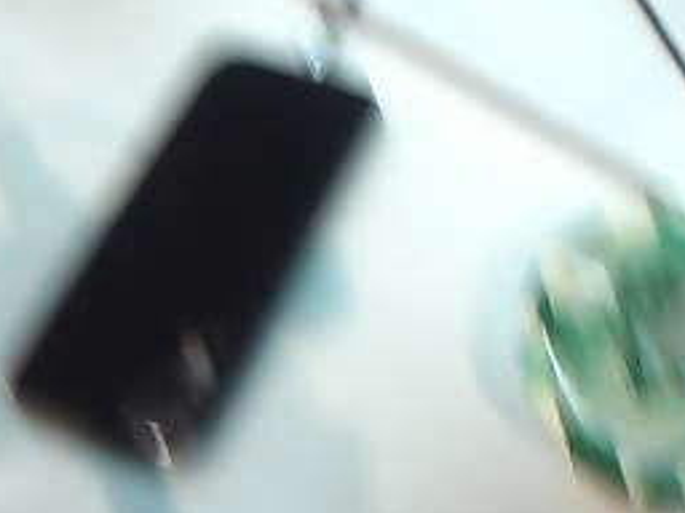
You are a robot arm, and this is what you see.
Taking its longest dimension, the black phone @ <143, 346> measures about 15 cm.
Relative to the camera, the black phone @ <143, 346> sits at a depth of 44 cm.
